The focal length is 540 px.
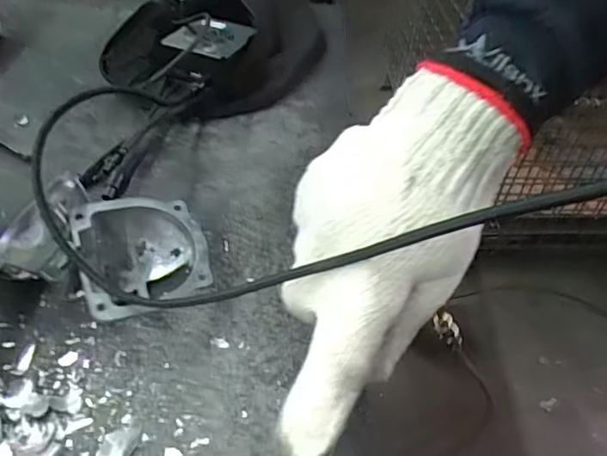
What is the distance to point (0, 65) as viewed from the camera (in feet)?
1.84

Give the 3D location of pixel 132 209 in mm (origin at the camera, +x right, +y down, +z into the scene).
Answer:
(-114, -12, 358)

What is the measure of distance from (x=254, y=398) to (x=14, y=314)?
0.17m

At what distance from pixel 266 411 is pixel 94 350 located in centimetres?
11.6

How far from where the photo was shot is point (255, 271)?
1.276 feet

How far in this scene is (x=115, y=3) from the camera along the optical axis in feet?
2.20

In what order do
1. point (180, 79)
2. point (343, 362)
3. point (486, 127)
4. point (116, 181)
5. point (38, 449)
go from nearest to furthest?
point (343, 362) < point (486, 127) < point (38, 449) < point (116, 181) < point (180, 79)

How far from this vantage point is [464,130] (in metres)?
0.26

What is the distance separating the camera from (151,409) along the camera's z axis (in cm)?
31.0

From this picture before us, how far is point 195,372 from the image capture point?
0.33 meters

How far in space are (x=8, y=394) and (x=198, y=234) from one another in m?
0.14

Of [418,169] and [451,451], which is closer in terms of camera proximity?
[418,169]

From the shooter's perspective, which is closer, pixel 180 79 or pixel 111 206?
pixel 111 206

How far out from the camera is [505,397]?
46.34 inches

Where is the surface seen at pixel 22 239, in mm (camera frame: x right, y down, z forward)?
(-202, 8, 387)

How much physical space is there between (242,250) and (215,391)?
0.12 m

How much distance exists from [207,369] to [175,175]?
0.639 feet

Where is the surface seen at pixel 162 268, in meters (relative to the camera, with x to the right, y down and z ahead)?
(-0.097, 0.028, 0.368)

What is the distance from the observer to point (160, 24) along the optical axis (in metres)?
0.55

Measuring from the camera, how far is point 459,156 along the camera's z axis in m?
0.26

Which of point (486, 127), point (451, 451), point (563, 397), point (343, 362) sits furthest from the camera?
point (563, 397)

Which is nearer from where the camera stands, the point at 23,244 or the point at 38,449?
the point at 38,449

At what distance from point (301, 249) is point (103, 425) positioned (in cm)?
15.0
